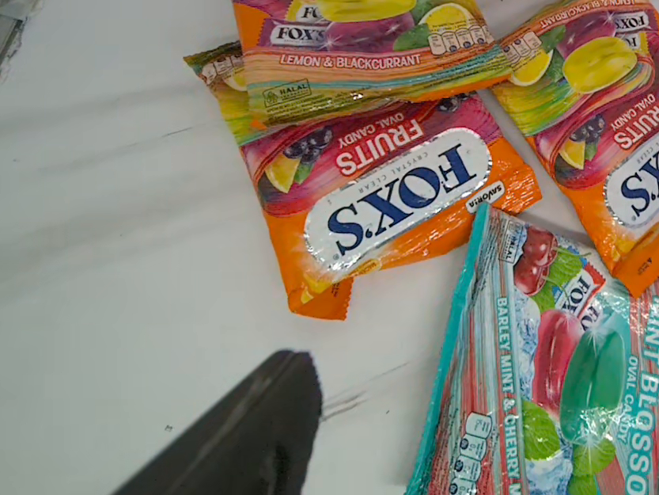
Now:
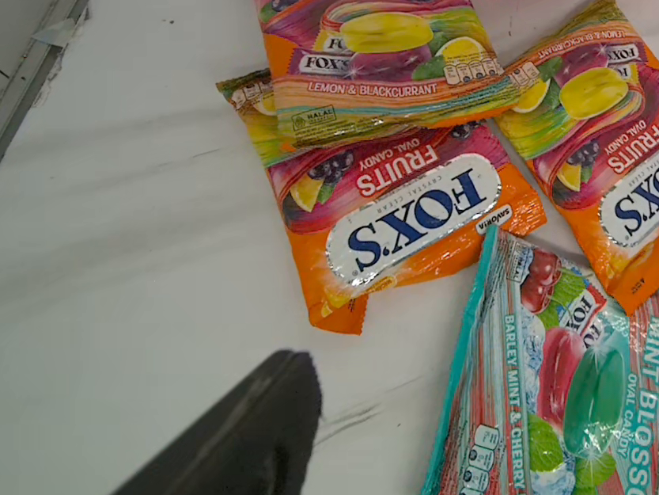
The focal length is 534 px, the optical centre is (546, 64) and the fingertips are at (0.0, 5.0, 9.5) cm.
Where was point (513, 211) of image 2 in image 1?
[506, 187]
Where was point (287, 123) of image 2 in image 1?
[258, 99]
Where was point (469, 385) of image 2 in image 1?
[460, 371]
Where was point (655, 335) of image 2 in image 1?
[657, 316]
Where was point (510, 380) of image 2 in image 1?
[503, 365]
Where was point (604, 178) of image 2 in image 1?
[610, 155]
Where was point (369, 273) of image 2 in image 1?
[351, 256]
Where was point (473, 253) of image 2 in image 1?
[463, 233]
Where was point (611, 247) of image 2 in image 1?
[617, 228]
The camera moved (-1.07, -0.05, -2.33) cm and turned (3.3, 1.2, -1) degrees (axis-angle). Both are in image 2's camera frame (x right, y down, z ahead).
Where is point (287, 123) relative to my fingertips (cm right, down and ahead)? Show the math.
In image 1: (258, 99)
Lens distortion: small
Without the rotation = (258, 99) rotated by (-3.3, -1.2, 1) degrees = (241, 125)
Shift in x = 241 - 287 = -46 px
Pixels from centre = 241 - 546 = -305 px
Depth = (focal length × move right - pixels from centre × move ahead) / shift = (534 × (-1.07) - (-305) × (-2.33)) / (-46) = (-571.38 - 710.65) / (-46) = -1282.03 / (-46) = 27.9 cm
Right of the camera ≈ -13.6 cm
Down from the camera ≈ 2.9 cm
Offset = (right, down, depth) - fingertips = (-13.6, 2.9, 27.9) - (0.0, 5.0, 9.5) = (-13.6, -2.1, 18.4) cm
Between the fingers? no
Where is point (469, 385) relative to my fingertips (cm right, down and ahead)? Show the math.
In image 1: (460, 371)
Lens distortion: small
Without the rotation = (460, 371) rotated by (-3.3, -1.2, 1) degrees = (439, 413)
Shift in x = 439 - 469 = -30 px
Pixels from centre = 439 - 546 = -107 px
Depth = (focal length × move right - pixels from centre × move ahead) / shift = (534 × (-1.07) - (-107) × (-2.33)) / (-30) = (-571.38 - 249.31) / (-30) = -820.69 / (-30) = 27.4 cm
Right of the camera ≈ -4.0 cm
Down from the camera ≈ 15.4 cm
Offset = (right, down, depth) - fingertips = (-4.0, 15.4, 27.4) - (0.0, 5.0, 9.5) = (-4.0, 10.4, 17.9) cm
Between the fingers? no
